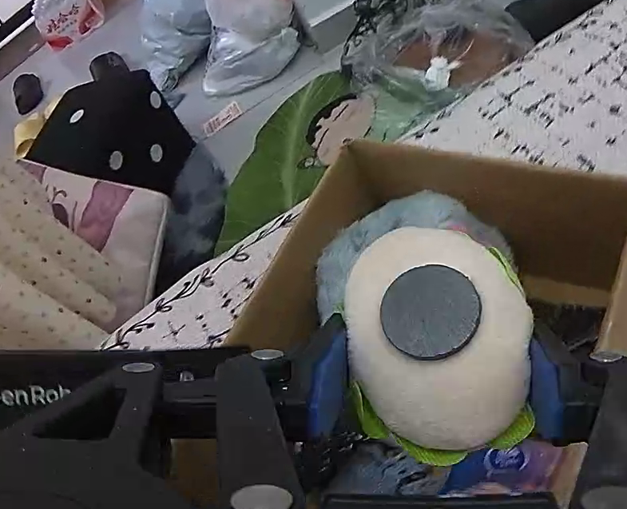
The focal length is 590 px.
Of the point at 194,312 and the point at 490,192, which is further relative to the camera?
the point at 194,312

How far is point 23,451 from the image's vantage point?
67mm

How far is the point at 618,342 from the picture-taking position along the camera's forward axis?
19.2cm

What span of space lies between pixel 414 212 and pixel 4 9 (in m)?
2.877

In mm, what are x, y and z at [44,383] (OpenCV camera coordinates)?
(-61, 29, 121)

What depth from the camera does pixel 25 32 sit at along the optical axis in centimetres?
243.6

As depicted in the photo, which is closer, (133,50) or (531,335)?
(531,335)

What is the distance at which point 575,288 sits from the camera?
0.931ft

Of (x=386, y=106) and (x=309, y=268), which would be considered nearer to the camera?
(x=309, y=268)

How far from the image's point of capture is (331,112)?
1.159 meters

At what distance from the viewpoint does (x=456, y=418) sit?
118 mm

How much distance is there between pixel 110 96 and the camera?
3.764ft

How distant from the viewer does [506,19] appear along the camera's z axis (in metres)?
1.003

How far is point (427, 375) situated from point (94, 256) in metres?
0.731

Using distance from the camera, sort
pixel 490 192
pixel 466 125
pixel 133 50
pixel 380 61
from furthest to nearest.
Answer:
pixel 133 50, pixel 380 61, pixel 466 125, pixel 490 192

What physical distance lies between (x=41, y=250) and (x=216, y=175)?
1.880 ft

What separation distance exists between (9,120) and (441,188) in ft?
7.094

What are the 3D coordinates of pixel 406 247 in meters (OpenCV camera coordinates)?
(0.021, -0.002, 0.134)

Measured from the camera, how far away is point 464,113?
1.250 feet

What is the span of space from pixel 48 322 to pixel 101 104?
674mm

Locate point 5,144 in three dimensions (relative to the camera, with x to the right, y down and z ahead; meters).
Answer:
(-1.113, -0.347, 1.899)

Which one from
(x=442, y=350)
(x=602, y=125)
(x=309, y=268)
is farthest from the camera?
(x=602, y=125)
